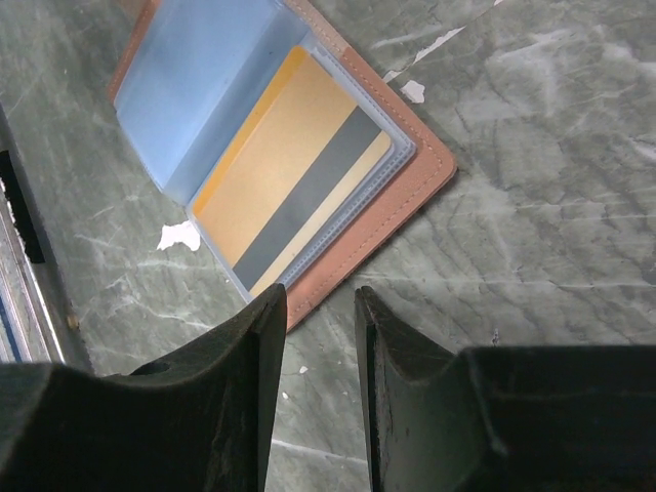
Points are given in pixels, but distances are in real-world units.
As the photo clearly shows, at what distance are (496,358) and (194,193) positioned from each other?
0.16m

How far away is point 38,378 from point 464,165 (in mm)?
123

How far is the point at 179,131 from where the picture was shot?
6.86 inches

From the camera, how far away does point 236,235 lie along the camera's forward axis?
16.7 centimetres

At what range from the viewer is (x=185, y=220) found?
198 millimetres

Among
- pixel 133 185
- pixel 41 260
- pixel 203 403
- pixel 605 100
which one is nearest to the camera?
pixel 203 403

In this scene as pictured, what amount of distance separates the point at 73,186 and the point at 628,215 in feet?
0.92

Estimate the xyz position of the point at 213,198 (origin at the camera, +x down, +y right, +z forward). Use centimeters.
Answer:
(-1.9, -5.2, 17.2)

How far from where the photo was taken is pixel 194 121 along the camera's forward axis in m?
0.17

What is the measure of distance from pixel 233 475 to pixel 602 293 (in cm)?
10.8

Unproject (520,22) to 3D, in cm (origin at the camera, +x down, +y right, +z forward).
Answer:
(-6.5, 5.4, 11.7)

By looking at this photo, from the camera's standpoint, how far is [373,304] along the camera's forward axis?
126 mm

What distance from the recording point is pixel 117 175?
0.22 metres

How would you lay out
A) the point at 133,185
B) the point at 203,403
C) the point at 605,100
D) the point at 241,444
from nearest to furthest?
the point at 203,403, the point at 241,444, the point at 605,100, the point at 133,185

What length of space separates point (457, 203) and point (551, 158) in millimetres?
30

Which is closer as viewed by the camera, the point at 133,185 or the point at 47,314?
the point at 133,185

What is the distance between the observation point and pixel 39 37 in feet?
0.81

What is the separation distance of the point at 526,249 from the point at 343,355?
0.261ft

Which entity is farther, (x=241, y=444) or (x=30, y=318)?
(x=30, y=318)

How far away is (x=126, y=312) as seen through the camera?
9.15 inches

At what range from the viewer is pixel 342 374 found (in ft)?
0.53

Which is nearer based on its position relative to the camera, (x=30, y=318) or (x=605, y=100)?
(x=605, y=100)

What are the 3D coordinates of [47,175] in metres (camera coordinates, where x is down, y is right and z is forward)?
(-0.044, -0.188, 0.260)
